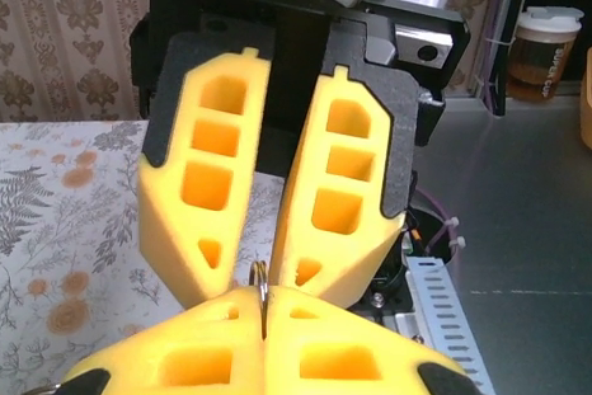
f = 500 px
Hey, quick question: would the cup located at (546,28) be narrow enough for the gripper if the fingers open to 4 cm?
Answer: Nope
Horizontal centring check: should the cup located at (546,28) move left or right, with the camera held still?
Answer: Left
